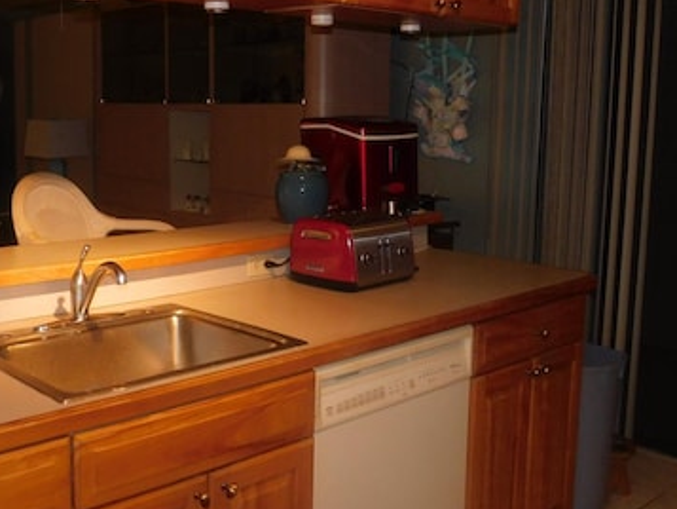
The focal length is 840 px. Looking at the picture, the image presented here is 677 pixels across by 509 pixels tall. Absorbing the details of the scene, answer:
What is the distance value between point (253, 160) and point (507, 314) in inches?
75.2

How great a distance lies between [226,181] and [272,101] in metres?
0.54

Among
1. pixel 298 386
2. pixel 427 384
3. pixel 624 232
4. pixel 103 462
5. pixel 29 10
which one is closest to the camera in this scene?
pixel 103 462

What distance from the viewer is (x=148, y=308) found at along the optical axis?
222 cm

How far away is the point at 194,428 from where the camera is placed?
1.70m

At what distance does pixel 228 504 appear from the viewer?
1794mm

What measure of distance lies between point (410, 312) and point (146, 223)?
5.38 feet

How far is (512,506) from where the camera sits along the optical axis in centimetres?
270

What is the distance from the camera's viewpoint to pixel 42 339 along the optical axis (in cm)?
193

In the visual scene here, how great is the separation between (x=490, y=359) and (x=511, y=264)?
2.14ft

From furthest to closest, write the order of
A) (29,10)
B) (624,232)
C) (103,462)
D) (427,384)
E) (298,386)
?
(29,10) > (624,232) > (427,384) > (298,386) > (103,462)

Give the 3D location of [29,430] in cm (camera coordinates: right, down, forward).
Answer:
(-53, 30, 142)

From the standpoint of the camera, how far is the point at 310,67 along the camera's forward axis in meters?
3.69

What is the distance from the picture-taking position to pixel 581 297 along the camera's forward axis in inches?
114

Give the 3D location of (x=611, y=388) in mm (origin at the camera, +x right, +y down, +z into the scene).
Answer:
(926, 454, 3056)

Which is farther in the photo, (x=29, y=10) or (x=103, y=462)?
(x=29, y=10)

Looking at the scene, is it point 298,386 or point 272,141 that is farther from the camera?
point 272,141

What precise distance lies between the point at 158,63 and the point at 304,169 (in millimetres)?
2191

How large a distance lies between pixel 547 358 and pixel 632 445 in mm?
1028

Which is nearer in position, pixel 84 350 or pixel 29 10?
pixel 84 350

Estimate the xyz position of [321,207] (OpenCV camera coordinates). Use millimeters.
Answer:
(-60, -158, 2845)

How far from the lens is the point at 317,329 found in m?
2.10

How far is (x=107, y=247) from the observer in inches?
92.7
